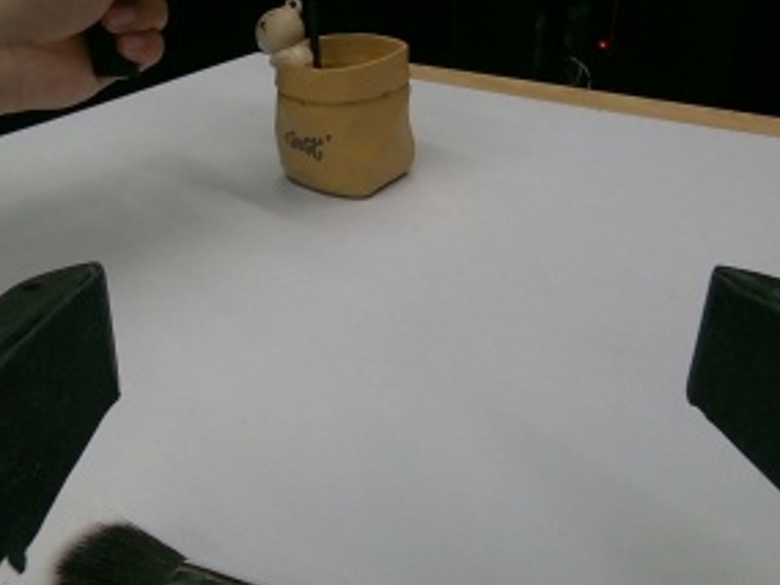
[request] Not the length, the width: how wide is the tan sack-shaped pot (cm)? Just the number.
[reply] 7.5
